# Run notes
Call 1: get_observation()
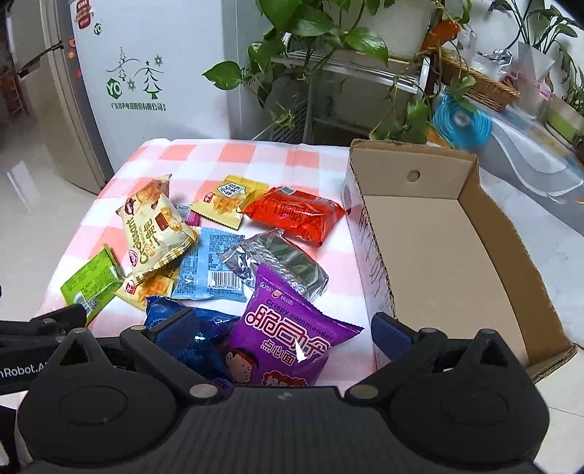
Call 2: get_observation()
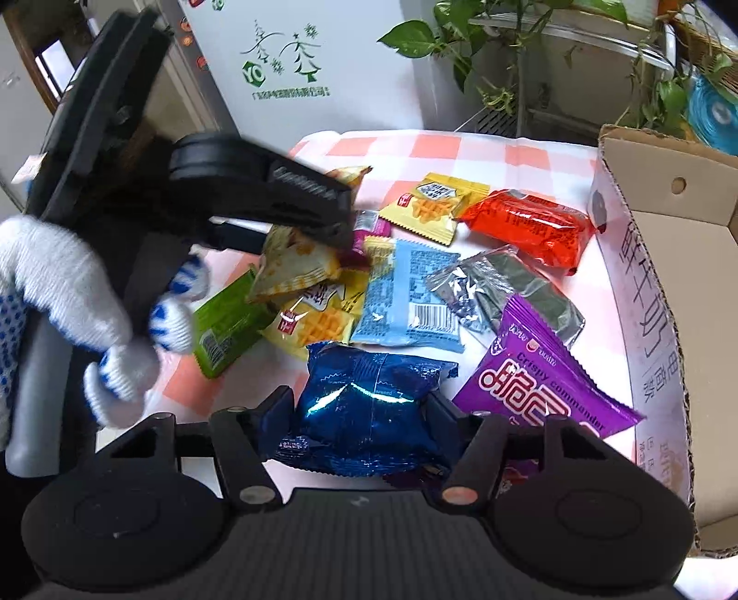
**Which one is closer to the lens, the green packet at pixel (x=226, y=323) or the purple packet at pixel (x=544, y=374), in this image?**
The green packet at pixel (x=226, y=323) and the purple packet at pixel (x=544, y=374) differ in depth, and the closer of them is the purple packet.

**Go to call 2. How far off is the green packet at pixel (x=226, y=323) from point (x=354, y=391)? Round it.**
The straight-line distance between point (x=354, y=391) and the green packet at pixel (x=226, y=323) is 6 inches.

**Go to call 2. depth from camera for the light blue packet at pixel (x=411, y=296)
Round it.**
The scene depth at the light blue packet at pixel (x=411, y=296) is 8 inches.

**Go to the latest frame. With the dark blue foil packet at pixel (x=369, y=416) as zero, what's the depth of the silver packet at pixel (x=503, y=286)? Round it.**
Measured from the camera, the silver packet at pixel (x=503, y=286) sits behind the dark blue foil packet at pixel (x=369, y=416) by 3 inches.

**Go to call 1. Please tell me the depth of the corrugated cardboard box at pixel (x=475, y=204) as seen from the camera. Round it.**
Seen from the camera, the corrugated cardboard box at pixel (x=475, y=204) lies at a depth of 12 inches.

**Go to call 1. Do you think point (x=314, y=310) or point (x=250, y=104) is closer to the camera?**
Between point (x=314, y=310) and point (x=250, y=104), the one more in the foreground is point (x=314, y=310).

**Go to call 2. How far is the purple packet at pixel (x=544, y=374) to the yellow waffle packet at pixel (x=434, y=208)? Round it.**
The distance from the purple packet at pixel (x=544, y=374) to the yellow waffle packet at pixel (x=434, y=208) is 7 inches.

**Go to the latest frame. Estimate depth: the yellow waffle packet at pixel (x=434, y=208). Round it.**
The depth of the yellow waffle packet at pixel (x=434, y=208) is 11 inches.

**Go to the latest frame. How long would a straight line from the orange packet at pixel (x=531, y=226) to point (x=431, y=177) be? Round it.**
The 3D distance between the orange packet at pixel (x=531, y=226) and point (x=431, y=177) comes to 5 inches.

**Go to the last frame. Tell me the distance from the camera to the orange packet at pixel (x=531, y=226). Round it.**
The orange packet at pixel (x=531, y=226) appears at a camera distance of 8 inches.

